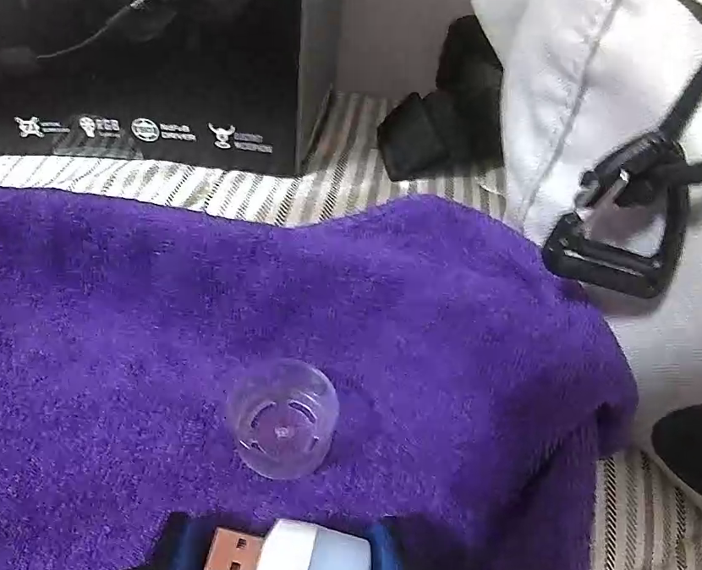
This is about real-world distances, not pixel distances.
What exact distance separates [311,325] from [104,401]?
62 mm

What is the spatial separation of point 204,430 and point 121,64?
0.480ft

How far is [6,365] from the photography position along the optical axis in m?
0.14

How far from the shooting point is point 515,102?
135mm

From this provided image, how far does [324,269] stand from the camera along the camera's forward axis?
135mm

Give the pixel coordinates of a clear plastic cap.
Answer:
(282, 419)

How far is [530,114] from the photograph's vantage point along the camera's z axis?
12.9cm

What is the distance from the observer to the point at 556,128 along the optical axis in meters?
0.12

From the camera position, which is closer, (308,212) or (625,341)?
(625,341)

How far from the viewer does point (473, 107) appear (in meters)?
0.22

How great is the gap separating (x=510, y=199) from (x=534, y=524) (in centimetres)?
8.8

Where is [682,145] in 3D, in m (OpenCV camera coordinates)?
(0.067, -0.031, 0.087)

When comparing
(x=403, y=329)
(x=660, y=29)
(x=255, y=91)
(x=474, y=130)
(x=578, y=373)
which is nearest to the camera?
(x=660, y=29)

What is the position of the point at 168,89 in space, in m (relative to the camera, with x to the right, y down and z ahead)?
(-0.068, -0.080, 0.187)

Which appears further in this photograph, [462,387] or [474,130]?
[474,130]

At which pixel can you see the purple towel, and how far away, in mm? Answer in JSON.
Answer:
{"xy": [63, 372], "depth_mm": 136}

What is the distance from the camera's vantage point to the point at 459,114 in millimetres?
221

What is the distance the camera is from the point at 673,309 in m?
0.11

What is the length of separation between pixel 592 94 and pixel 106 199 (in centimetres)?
13.3
